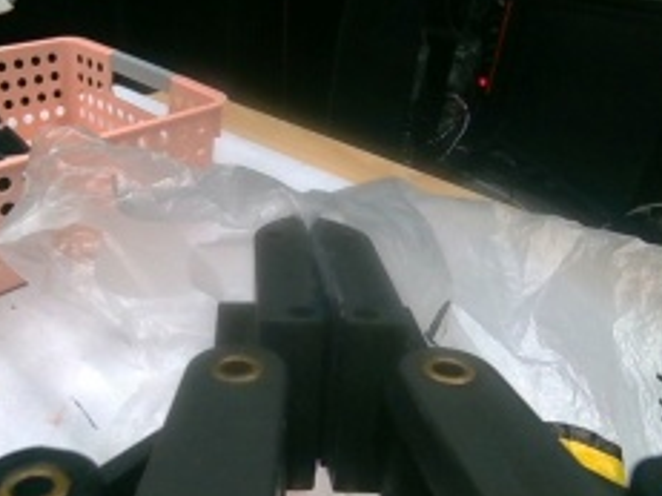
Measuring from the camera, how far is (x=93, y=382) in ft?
0.950

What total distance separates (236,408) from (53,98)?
0.530m

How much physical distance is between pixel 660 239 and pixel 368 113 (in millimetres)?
788

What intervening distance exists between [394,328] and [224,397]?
0.025 m

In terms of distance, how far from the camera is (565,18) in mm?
1768

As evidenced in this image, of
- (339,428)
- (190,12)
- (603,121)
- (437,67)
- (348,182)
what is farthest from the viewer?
(437,67)

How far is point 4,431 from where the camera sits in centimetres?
25.9

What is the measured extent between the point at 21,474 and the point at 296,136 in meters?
0.575

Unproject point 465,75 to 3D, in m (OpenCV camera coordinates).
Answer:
(0.405, -0.528, 1.976)

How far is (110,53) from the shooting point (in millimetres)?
480

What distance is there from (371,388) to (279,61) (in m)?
1.499

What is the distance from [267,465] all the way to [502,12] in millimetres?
2064

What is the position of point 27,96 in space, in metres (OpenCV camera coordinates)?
(-0.256, -0.128, 0.499)

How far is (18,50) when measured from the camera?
47.9 cm

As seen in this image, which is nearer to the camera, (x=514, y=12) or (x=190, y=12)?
(x=190, y=12)

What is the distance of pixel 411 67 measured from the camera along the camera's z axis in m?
1.730

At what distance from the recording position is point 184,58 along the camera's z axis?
156.6 cm

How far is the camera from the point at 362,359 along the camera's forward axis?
0.081 meters

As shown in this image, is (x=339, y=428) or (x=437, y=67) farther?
(x=437, y=67)

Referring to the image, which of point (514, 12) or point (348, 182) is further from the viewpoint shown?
point (514, 12)

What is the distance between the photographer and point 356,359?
0.081 meters

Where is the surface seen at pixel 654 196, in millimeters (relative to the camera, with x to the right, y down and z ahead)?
(790, -127, 1637)

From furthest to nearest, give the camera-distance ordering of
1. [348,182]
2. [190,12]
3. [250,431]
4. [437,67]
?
1. [437,67]
2. [190,12]
3. [348,182]
4. [250,431]
